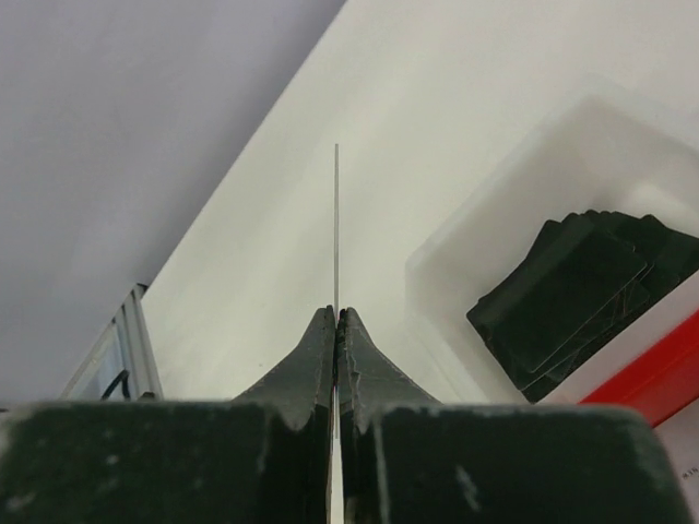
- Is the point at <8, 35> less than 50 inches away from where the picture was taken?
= yes
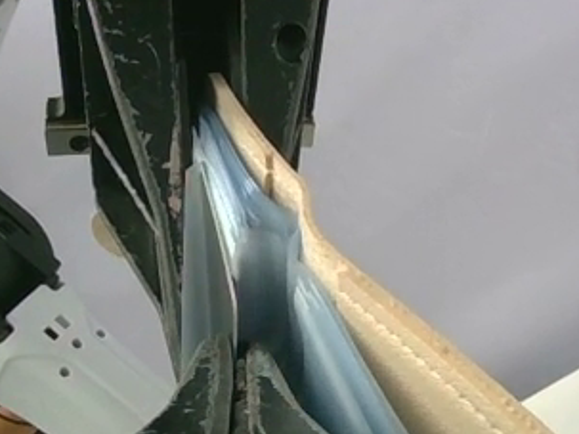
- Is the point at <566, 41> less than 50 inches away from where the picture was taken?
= yes
